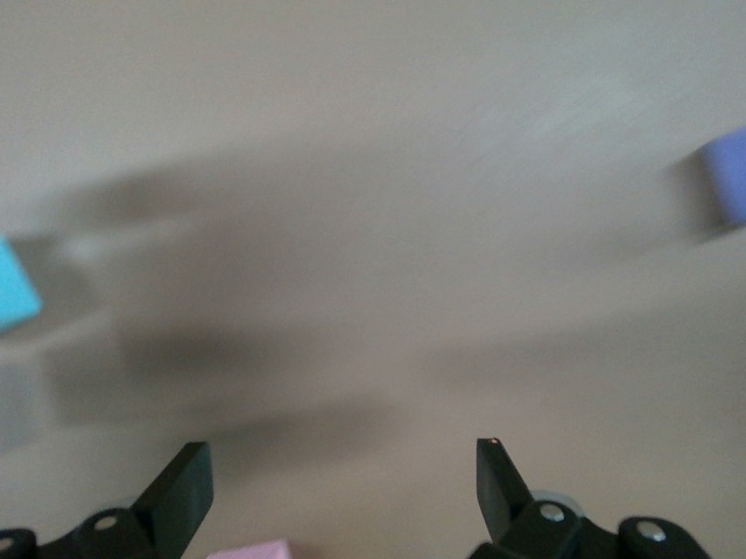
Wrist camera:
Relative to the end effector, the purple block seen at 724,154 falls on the right.
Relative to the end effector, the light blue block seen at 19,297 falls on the left.
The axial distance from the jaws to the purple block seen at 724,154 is 0.153 m.
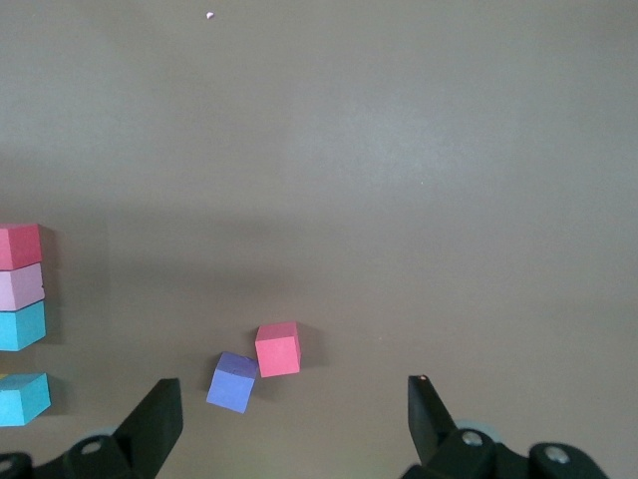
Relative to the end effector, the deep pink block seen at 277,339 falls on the left.
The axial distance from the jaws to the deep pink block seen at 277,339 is 0.395 m.
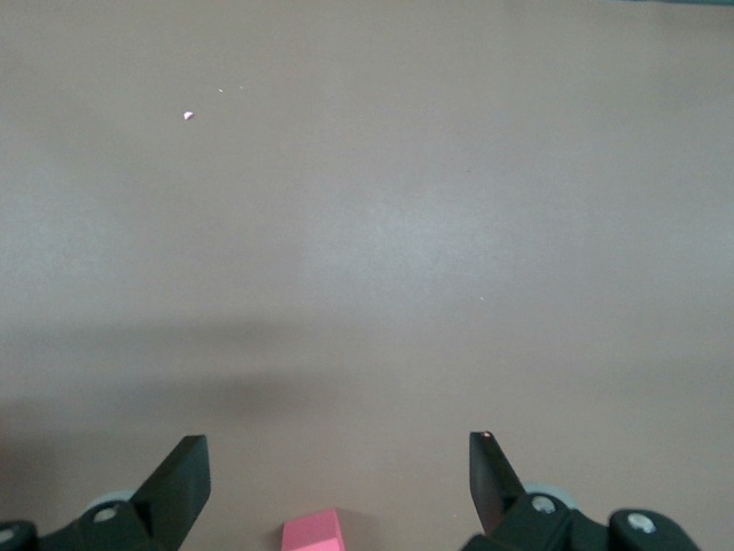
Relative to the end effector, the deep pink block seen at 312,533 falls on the left.
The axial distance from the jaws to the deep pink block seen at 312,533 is 0.282 m.
